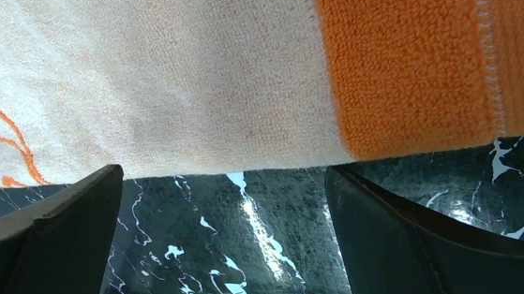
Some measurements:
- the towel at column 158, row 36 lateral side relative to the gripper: Left
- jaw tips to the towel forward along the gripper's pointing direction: 3.6 cm
